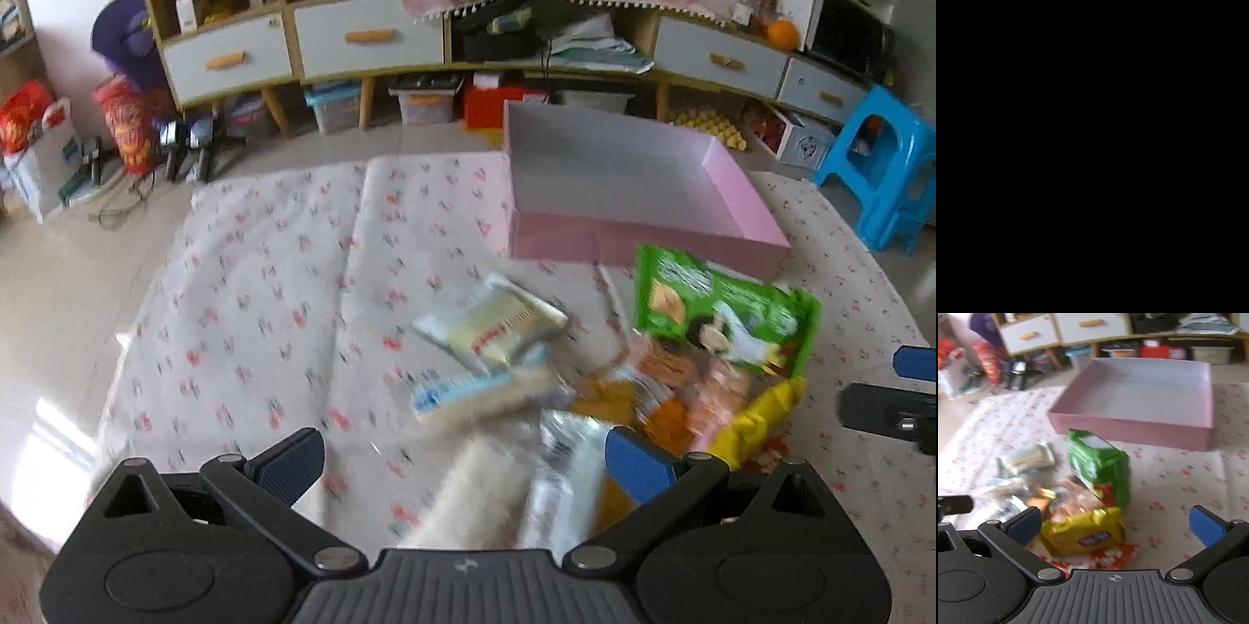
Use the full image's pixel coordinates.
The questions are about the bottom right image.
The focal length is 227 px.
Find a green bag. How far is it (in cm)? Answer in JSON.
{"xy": [1099, 466], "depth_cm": 19.9}
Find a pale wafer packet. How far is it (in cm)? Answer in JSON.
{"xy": [1028, 458], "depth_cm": 33.2}
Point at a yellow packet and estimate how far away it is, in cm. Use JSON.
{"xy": [1082, 531], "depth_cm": 20.4}
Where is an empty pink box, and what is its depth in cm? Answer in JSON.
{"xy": [1140, 399], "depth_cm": 41.5}
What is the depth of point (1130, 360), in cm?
44.5
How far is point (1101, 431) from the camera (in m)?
0.340
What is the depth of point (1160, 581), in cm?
5.4
